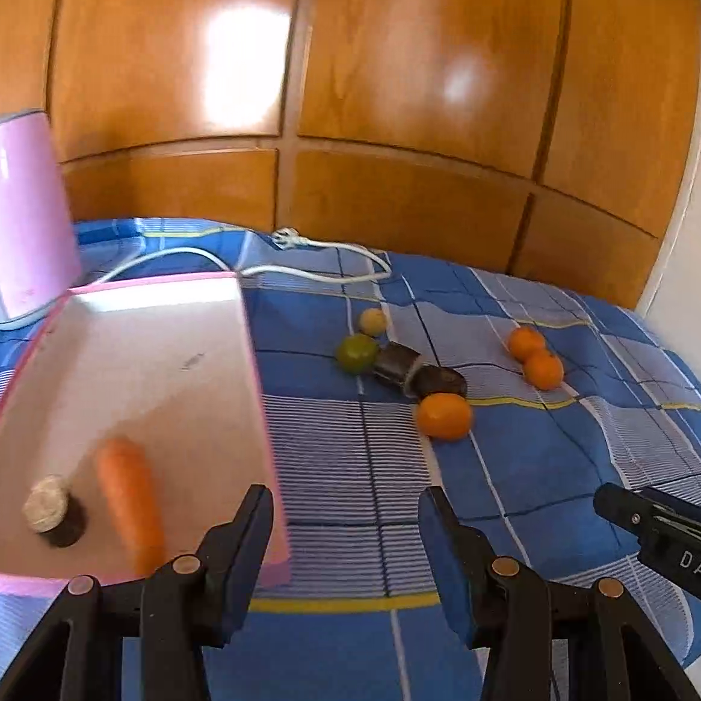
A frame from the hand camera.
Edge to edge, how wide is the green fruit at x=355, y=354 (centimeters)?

3.1 cm

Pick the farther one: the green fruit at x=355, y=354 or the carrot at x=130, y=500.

The green fruit

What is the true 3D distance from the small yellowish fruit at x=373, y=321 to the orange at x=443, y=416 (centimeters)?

13.6 cm

